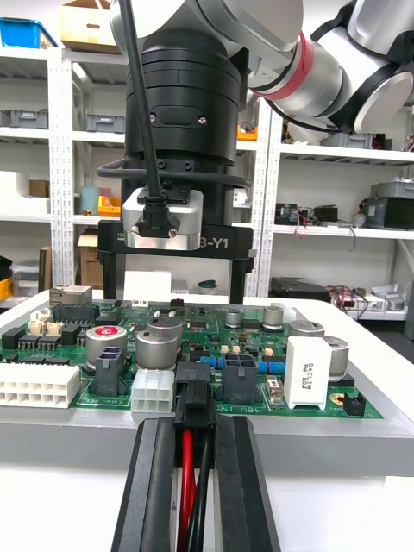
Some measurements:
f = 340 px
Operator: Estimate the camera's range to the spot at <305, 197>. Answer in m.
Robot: 2.868m
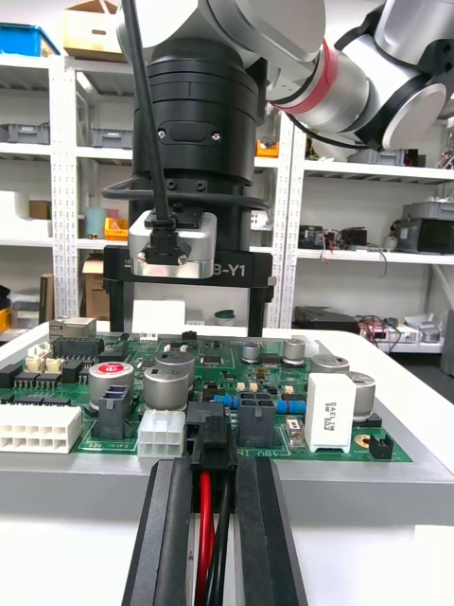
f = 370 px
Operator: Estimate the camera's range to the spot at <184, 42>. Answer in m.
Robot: 0.244m
